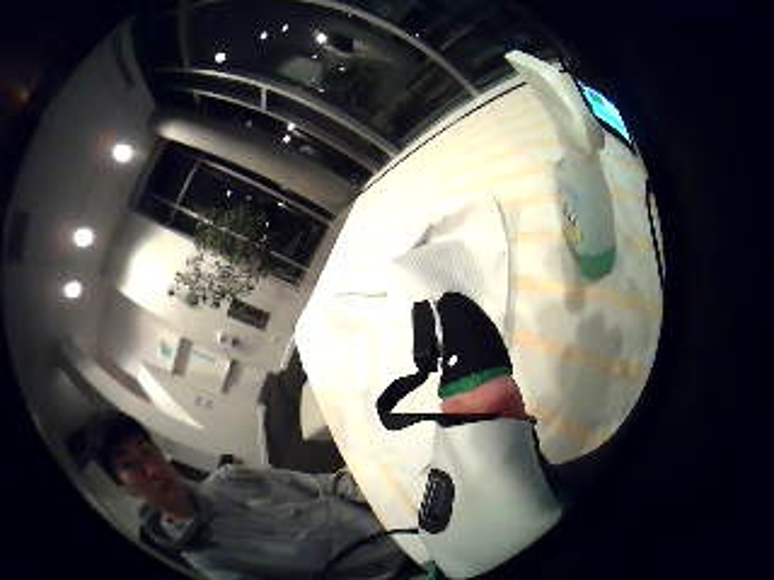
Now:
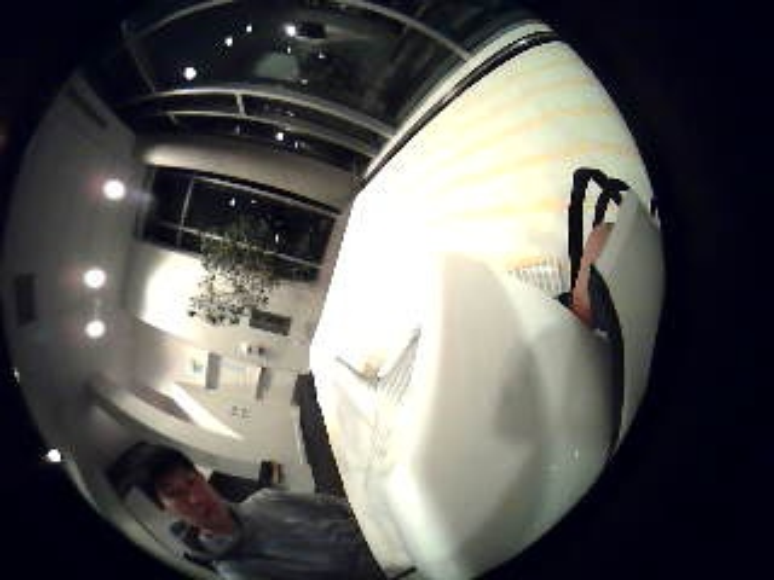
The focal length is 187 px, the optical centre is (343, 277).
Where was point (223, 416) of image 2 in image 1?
[186, 405]
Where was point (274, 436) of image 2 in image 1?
[236, 432]
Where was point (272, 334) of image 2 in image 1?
[248, 327]
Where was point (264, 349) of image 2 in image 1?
[238, 341]
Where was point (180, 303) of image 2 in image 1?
[162, 280]
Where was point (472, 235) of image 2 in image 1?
[450, 204]
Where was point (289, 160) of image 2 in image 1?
[295, 161]
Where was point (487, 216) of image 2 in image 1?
[460, 192]
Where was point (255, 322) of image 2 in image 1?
[233, 312]
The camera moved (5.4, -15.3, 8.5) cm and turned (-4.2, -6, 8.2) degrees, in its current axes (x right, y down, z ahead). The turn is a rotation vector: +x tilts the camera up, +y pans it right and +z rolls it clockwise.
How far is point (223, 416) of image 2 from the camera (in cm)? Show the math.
Match in image 1: (186, 405)
Lens distortion: too large to triangulate
Estimated depth ≈ 235.3 cm
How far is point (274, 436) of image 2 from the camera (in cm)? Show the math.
Match in image 1: (236, 432)
Lens distortion: too large to triangulate
Estimated depth ≈ 233.0 cm
